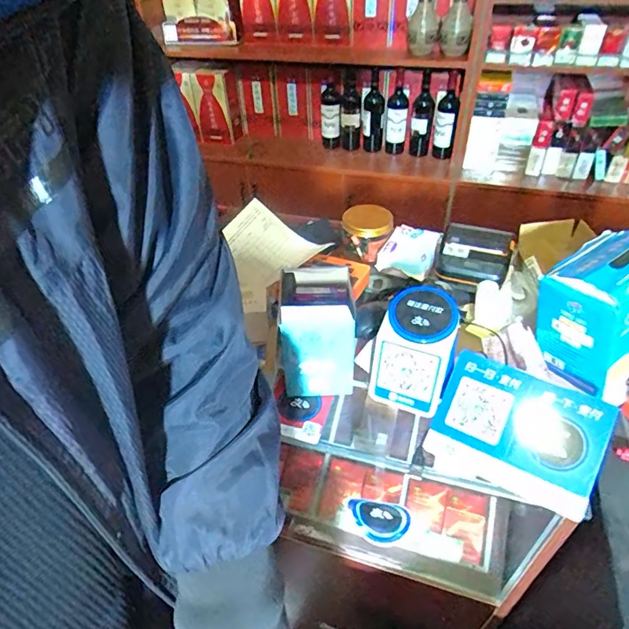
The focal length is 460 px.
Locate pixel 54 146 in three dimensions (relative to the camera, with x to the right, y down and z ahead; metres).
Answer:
(-0.104, -0.067, 0.182)

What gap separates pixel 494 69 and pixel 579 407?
1.24 metres

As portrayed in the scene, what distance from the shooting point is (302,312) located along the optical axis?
1.582 feet

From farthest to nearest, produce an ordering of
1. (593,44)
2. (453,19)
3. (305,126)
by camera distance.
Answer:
(305,126) → (453,19) → (593,44)

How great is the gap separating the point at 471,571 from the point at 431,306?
0.41 m

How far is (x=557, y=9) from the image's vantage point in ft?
3.72

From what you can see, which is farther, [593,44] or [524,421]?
[593,44]

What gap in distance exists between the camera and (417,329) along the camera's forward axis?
491mm

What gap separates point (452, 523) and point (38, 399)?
2.061 feet

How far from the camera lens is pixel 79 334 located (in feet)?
0.69

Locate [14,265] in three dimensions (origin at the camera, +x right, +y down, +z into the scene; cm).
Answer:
(-12.0, -2.0, 18.2)

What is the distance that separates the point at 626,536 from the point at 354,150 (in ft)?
5.10

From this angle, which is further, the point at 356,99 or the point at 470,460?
the point at 356,99

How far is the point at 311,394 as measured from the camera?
0.57m

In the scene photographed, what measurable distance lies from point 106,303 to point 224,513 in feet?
0.53

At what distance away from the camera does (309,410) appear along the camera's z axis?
21.89 inches

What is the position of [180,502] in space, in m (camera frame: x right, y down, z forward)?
(-0.088, 0.124, 0.300)

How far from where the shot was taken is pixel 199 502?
0.30 m

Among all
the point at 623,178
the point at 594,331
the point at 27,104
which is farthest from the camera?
the point at 623,178

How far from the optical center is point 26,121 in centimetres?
17.4

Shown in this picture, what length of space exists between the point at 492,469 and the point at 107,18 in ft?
1.60

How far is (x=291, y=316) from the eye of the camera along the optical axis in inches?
19.09

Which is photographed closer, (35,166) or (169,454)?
(35,166)
